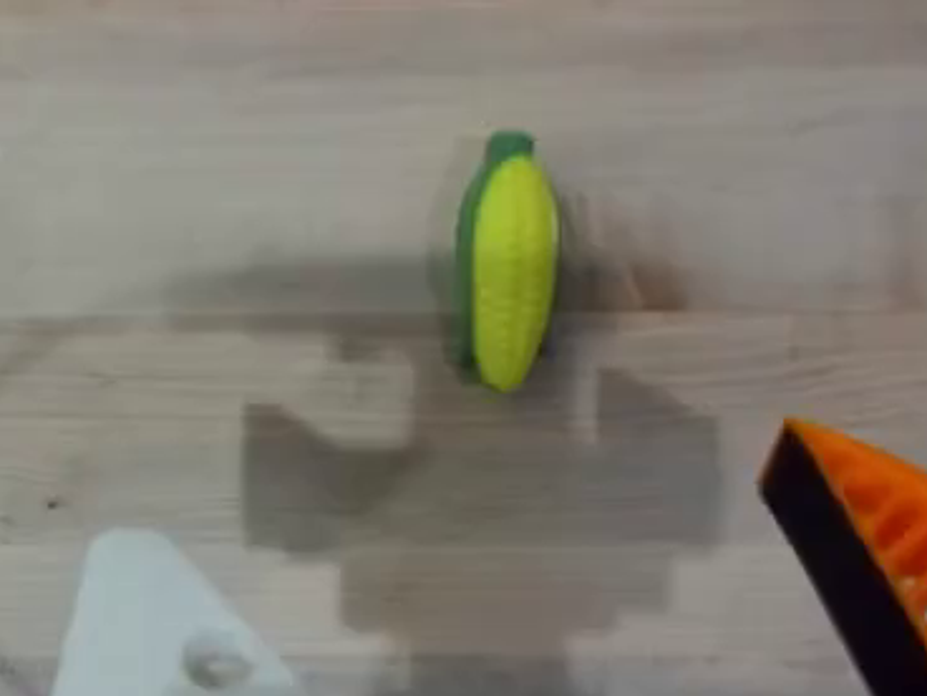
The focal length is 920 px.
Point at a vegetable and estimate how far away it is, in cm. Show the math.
Position in the image: (510, 261)
Endpoints: (500, 392), (512, 132)
Apparent span = sqrt((512 - 500)^2 + (392 - 132)^2) = 260 px
Real span: about 9.6 cm
Depth = focal length * real span / apparent span = 920 * 9.6 / 260 = 34.0 cm
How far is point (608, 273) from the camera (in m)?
0.370
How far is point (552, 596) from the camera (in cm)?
36.8
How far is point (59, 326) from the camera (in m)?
0.376
